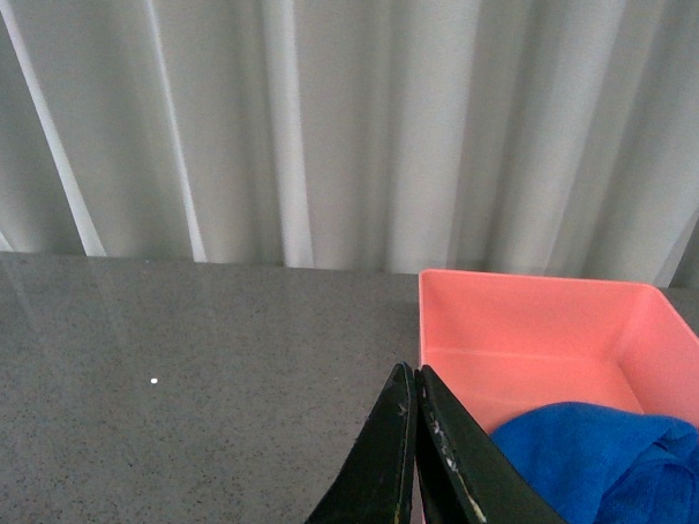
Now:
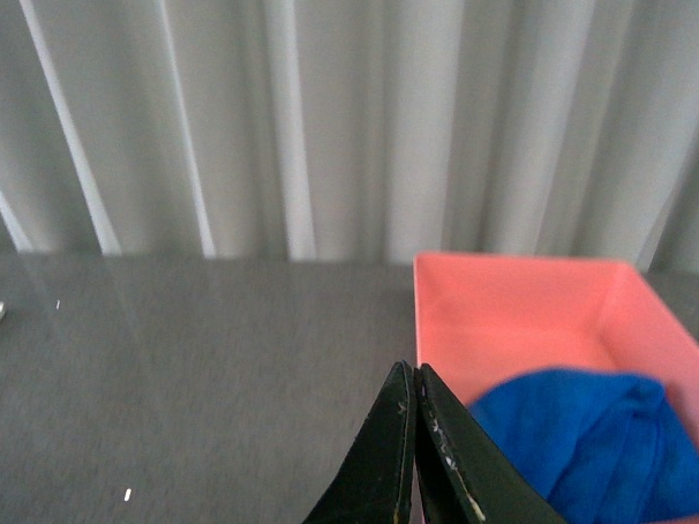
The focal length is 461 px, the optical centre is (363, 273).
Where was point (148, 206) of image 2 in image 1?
[135, 207]
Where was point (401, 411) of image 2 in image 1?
on the gripper
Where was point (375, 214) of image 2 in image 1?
[377, 221]
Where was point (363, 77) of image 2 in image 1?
[368, 75]
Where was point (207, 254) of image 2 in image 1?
[196, 259]
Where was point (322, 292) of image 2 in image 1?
[319, 305]
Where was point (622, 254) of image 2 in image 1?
[640, 271]
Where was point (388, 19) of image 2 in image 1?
[396, 11]
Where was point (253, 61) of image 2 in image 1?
[248, 54]
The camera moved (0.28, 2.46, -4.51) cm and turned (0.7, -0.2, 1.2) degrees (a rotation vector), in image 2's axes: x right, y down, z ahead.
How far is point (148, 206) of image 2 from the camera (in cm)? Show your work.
Same point in image 1: (135, 207)
Lens distortion: small
With the camera's turn undone = (135, 207) rotated by (-0.7, 0.2, -1.2) degrees = (136, 218)
Disparity in x = 136 - 148 = -12 px
Pixels from centre = 136 - 363 = -227 px
Depth = (focal length · move right - pixels from centre · move ahead) / disparity = (461 · 0.28 - (-227) · (-4.51)) / (-12) = (129.08 - 1023.77) / (-12) = -894.69 / (-12) = 74.6 cm
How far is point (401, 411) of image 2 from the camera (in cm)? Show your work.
Same point in image 1: it moves with the camera, so can't triangulate
Depth by eye ≈ 8.1 cm
